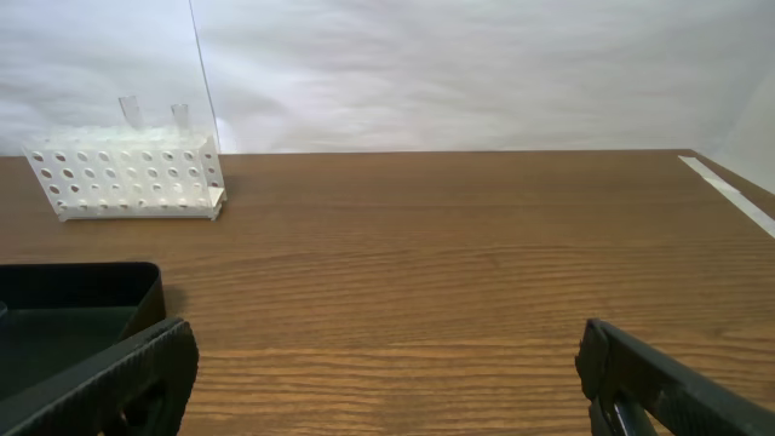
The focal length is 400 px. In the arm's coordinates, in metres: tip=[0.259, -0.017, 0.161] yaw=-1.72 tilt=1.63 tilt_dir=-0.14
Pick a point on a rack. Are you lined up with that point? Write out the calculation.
Rack: at (127, 176)
Where the gripper would land if it went straight down: below the image
Offset right in the image ≈ -0.300 m
Offset up in the image ≈ 0.298 m
Image right, in the arm's axes = (cos(yaw), sin(yaw)) = (cos(-1.72), sin(-1.72)) = (-0.149, -0.989)
Image up, in the arm's axes = (-sin(yaw), cos(yaw)) = (0.989, -0.149)
Move = offset right * image right + offset up * image up = -0.300 * (-0.149, -0.989) + 0.298 * (0.989, -0.149) = (0.339, 0.252) m
Target = tip + move = (0.259, -0.017) + (0.339, 0.252) = (0.598, 0.235) m
Length of the move = sqrt(0.339^2 + 0.252^2) = 0.422 m
Lined up (within 0.02 m)? 0.422 >= 0.02, so no
